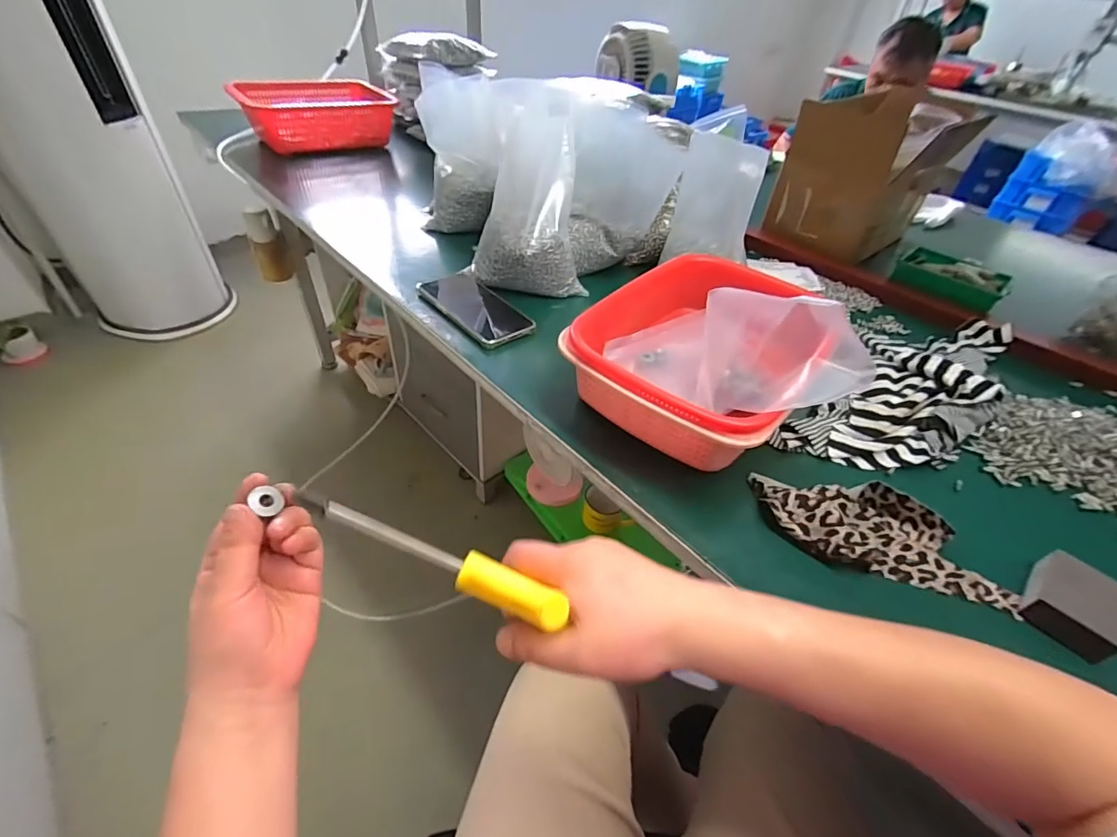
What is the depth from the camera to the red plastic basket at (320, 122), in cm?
104.3
